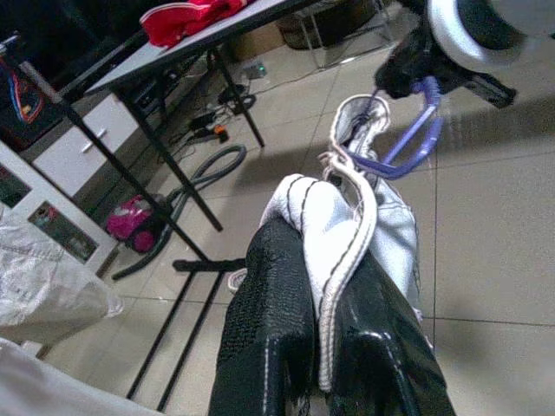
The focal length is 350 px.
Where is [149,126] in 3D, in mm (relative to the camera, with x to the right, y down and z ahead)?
(-409, -256, 1097)

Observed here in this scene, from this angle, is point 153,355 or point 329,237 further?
point 153,355

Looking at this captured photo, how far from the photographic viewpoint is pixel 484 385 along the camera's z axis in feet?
2.28

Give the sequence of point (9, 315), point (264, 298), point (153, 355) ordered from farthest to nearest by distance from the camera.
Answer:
point (153, 355) → point (9, 315) → point (264, 298)

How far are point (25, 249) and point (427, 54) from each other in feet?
2.49

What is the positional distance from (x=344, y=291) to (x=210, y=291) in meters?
1.15

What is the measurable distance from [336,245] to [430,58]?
0.22m

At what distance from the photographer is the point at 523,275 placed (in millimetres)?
802

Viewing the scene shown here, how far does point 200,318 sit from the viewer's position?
1088 mm

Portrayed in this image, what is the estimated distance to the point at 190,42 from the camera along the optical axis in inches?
32.98

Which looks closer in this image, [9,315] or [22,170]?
[9,315]

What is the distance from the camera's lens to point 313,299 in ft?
0.20

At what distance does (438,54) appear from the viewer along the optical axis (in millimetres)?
233

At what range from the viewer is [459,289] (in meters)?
0.84

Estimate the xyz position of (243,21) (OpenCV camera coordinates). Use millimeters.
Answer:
(-80, -407, 757)

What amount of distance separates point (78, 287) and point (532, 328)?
957mm

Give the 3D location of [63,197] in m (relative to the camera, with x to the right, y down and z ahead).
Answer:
(-0.833, -0.044, 1.344)

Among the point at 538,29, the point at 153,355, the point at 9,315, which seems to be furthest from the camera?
the point at 153,355

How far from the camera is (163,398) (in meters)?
0.95

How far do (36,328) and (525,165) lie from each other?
1.27m

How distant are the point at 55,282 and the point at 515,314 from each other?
0.97 m

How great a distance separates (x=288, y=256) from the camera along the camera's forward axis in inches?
2.69

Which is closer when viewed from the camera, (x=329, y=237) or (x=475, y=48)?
(x=329, y=237)
